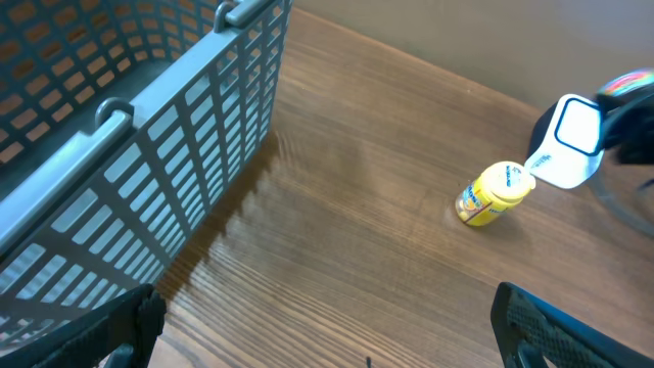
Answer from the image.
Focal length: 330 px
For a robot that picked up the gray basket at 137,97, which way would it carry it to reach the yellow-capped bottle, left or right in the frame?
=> right
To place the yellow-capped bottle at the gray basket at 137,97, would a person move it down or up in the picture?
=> up
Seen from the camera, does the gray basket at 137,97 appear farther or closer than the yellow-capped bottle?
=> closer
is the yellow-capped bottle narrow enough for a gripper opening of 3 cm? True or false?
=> False.
